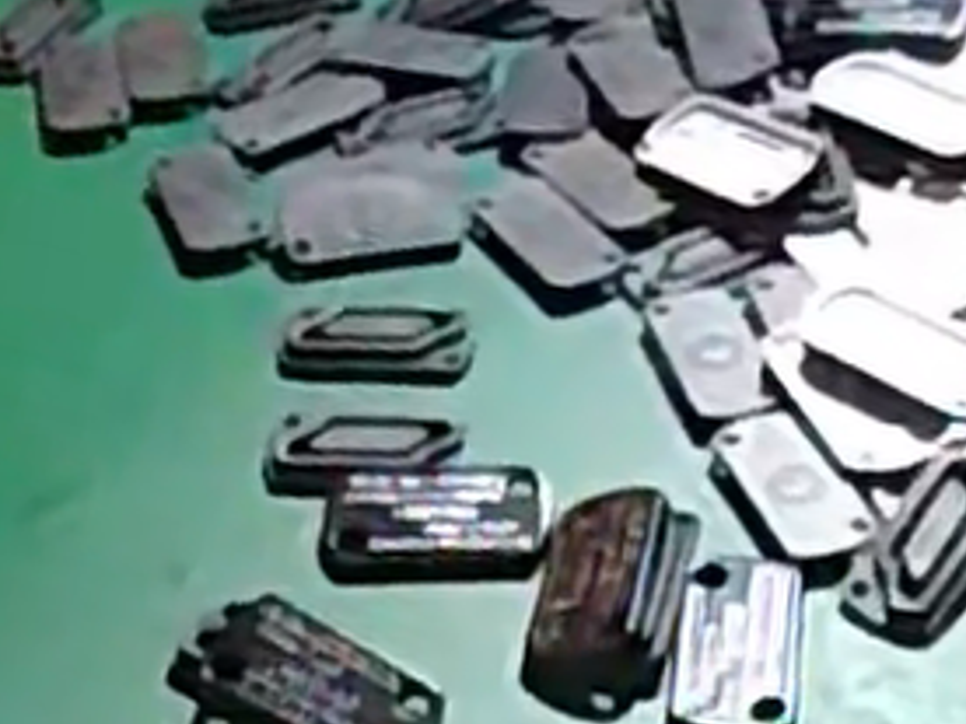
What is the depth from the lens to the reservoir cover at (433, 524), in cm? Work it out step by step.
Opposite edges: (320, 527), (549, 522)
Actual size across the view ≈ 5.3 cm
Size in the image = √((549 − 320)² + (527 − 522)²) = 229 px
Focal length ≈ 2230 px
Depth = focal length × actual size ÷ size in the image = 2230 × 5.3 ÷ 229 = 51.6 cm
